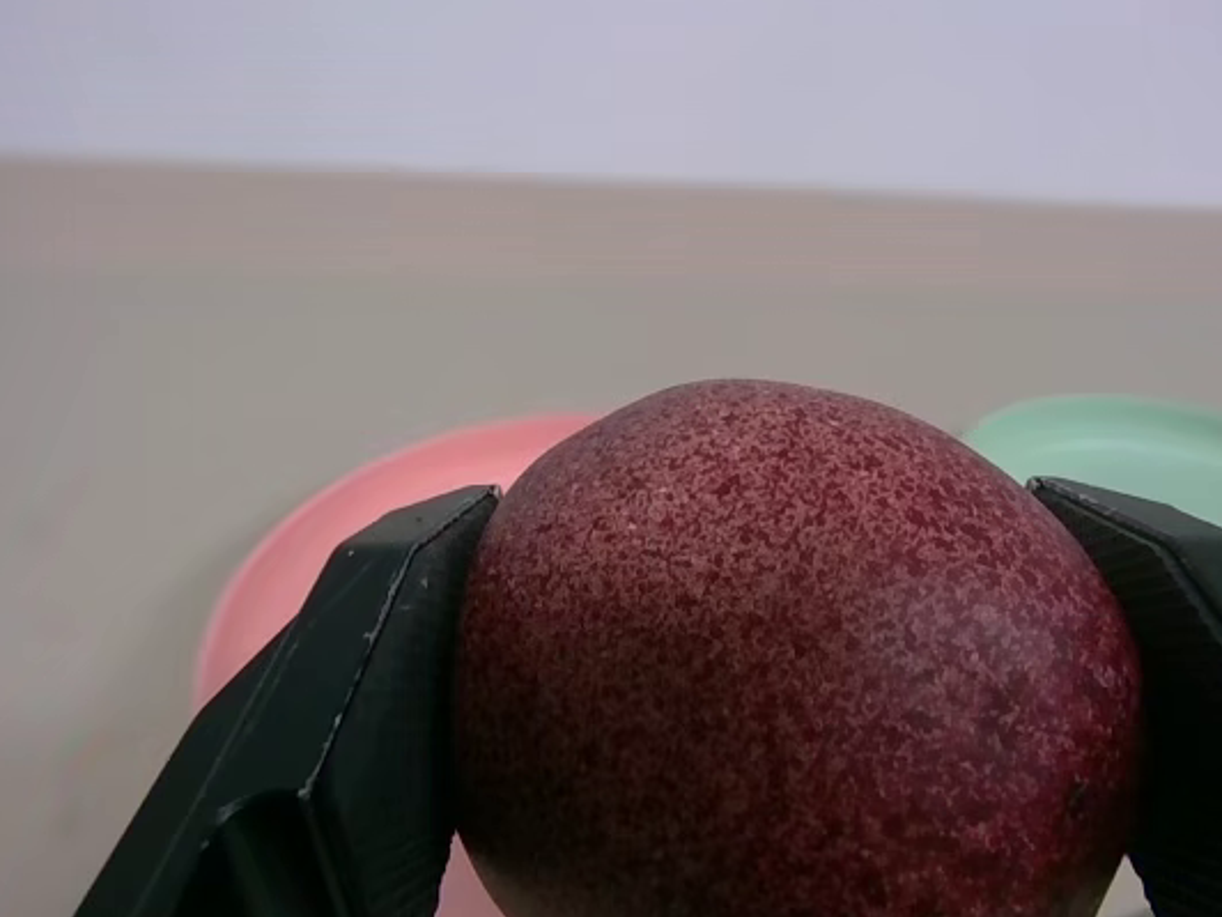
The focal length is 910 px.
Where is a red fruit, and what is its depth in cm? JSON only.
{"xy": [800, 683], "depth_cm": 6.4}
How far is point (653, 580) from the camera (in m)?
0.070
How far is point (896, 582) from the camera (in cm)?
6.8
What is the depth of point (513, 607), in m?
0.075
